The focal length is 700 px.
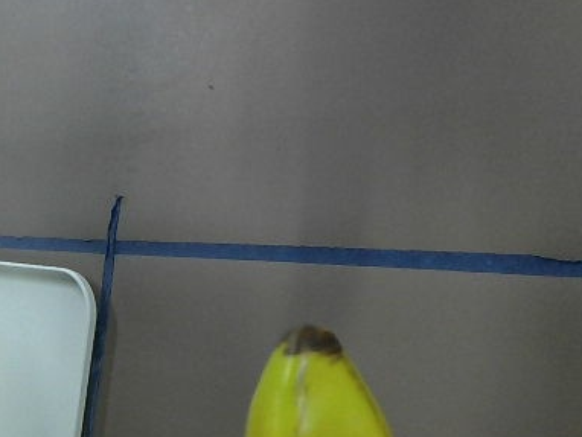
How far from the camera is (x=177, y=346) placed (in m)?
0.46

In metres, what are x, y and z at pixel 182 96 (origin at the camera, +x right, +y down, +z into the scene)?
(-0.076, -0.085, 0.483)

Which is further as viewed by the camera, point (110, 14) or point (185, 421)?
point (110, 14)

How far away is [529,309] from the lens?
0.35 m

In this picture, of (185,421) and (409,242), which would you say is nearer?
(409,242)

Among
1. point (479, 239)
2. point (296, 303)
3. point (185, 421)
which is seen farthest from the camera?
point (185, 421)

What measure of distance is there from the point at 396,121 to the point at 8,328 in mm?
343

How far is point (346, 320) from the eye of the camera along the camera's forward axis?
0.40 metres

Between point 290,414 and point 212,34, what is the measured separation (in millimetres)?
290

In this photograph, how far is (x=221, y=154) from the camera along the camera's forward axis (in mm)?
459

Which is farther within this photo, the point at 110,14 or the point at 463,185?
the point at 110,14

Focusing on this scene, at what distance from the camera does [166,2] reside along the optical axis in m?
0.50

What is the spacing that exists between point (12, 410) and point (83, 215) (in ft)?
0.51

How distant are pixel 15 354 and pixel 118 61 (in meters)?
0.23

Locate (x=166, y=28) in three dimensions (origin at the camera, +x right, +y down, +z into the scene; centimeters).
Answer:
(-8.9, -13.7, 49.9)

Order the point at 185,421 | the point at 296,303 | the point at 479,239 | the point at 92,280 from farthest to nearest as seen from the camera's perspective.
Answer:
the point at 92,280 > the point at 185,421 > the point at 296,303 > the point at 479,239

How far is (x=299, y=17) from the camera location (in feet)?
1.44

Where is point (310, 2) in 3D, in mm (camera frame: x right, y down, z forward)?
(12, -136, 438)

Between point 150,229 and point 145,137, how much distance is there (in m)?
0.07

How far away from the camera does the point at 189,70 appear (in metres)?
0.48

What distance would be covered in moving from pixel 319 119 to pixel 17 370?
303 millimetres

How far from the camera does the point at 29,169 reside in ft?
1.83

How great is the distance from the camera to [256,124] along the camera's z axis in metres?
0.45
